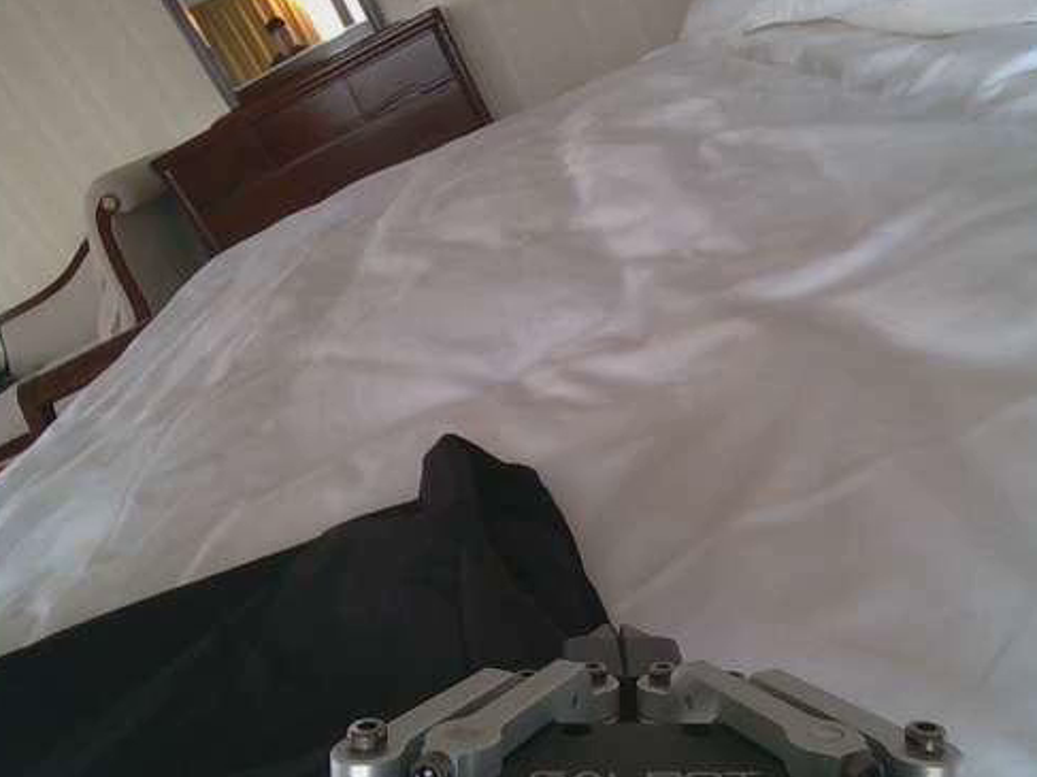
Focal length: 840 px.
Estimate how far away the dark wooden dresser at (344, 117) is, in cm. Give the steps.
Actual size ≈ 114.6 cm
Endpoints: (176, 197), (463, 61)
Size in the image = √((463 - 176)² + (197 - 61)²) = 318 px
Distance from the camera = focal length · actual size / size in the image = 840 · 114.6 / 318 = 302.7 cm
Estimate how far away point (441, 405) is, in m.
0.540
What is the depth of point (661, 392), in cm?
41.9
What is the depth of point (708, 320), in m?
0.459
